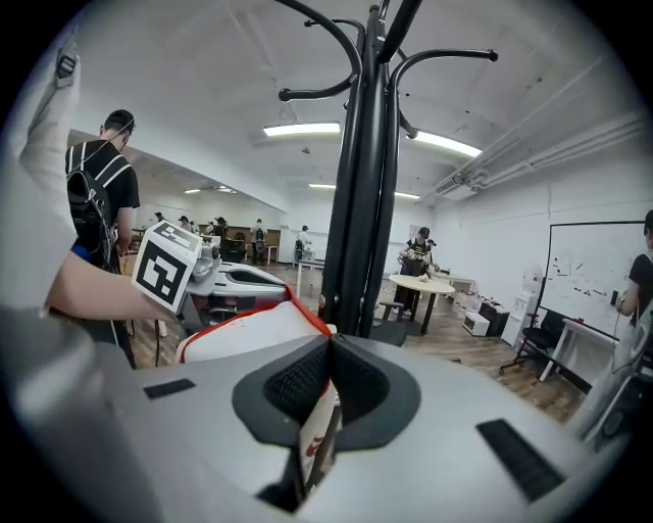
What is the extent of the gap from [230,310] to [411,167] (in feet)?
15.411

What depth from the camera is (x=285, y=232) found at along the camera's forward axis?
18.368 ft

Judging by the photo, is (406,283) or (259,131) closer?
(406,283)

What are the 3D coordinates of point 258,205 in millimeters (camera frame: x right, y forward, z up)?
(-2644, 5147, 1961)

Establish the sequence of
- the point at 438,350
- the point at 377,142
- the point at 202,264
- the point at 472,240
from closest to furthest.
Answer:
the point at 377,142
the point at 202,264
the point at 438,350
the point at 472,240

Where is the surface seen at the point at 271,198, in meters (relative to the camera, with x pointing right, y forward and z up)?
(-1.874, 4.498, 1.920)

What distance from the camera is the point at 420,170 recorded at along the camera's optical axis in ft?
11.385

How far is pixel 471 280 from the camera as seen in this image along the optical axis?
286.4 cm

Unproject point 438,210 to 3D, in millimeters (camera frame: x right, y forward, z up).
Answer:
(3902, 4932, 1808)

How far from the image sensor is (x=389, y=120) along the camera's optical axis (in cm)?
12.5

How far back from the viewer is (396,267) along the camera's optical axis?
18.254ft

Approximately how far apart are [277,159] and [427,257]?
4530 mm

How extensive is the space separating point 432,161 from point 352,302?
442.4 cm

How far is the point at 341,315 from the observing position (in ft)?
0.476

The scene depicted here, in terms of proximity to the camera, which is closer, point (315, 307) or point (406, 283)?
point (406, 283)

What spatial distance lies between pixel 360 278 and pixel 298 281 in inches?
112.09

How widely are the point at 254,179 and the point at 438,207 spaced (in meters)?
6.085

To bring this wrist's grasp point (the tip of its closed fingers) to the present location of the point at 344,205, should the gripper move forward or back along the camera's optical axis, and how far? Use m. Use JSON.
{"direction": "forward", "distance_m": 0.026}

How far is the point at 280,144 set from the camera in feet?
10.413

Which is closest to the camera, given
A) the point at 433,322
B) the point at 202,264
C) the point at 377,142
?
the point at 377,142

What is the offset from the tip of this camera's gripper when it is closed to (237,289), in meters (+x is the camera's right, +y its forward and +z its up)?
(-0.110, 0.067, 0.017)

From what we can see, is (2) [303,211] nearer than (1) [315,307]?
No

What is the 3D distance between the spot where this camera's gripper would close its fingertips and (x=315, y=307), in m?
2.631

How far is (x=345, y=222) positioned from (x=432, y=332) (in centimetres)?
270.9

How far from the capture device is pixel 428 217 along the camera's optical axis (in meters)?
5.197

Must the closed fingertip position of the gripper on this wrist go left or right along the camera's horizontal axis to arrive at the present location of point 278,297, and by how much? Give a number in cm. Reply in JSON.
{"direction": "left", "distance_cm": 6.8}

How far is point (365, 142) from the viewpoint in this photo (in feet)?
0.412
